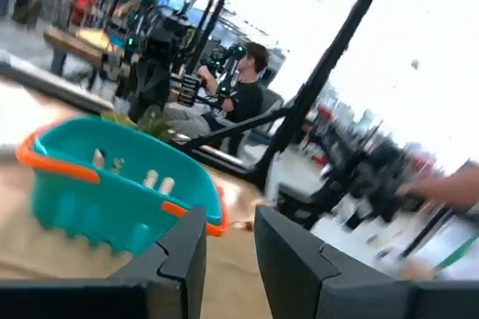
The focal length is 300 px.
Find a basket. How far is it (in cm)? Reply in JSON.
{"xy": [117, 202], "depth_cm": 29.6}
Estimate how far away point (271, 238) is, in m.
0.086
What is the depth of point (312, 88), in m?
0.751
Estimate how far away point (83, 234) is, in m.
0.327
